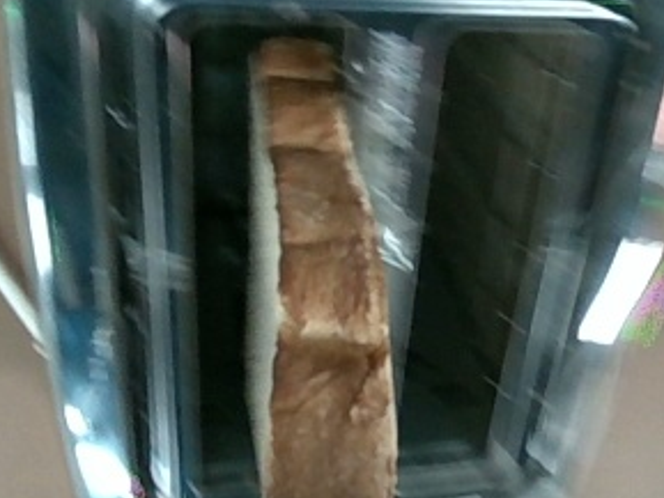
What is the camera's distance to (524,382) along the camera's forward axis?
25.1 cm

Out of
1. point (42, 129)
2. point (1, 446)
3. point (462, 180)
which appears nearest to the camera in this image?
point (42, 129)

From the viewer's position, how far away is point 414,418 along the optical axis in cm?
27.4

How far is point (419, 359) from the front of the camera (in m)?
0.270

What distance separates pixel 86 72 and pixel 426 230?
107 millimetres

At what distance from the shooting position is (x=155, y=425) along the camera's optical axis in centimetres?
23.3

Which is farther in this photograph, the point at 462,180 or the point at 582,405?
the point at 582,405

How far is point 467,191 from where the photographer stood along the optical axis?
0.234 metres

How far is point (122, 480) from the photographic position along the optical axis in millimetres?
241

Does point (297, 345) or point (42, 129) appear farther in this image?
point (42, 129)

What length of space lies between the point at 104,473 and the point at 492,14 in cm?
15.3

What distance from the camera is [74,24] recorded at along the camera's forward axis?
0.569 feet

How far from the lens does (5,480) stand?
1.581 ft

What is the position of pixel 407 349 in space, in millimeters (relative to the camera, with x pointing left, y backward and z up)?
(-23, -269, -31)

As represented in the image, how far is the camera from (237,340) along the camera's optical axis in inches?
9.02

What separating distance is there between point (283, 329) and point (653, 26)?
11.7 cm

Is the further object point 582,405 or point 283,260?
point 582,405

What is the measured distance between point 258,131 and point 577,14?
73 mm

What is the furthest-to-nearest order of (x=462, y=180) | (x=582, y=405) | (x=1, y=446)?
(x=1, y=446) → (x=582, y=405) → (x=462, y=180)

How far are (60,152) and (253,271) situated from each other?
1.90 inches

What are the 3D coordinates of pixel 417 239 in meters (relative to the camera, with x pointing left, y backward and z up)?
(-0.021, -0.213, 0.002)

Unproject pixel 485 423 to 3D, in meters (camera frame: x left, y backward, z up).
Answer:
(-0.046, -0.265, -0.052)
